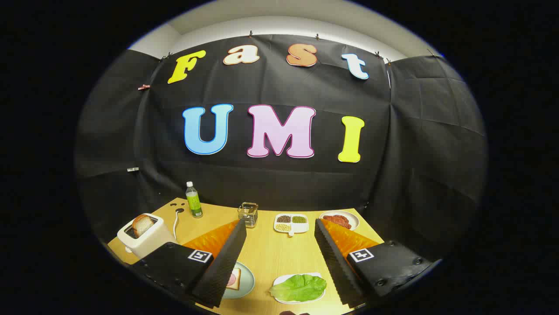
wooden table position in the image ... (x=267, y=253)
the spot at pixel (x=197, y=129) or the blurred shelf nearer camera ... no blurred shelf visible
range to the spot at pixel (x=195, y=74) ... 0.637 meters
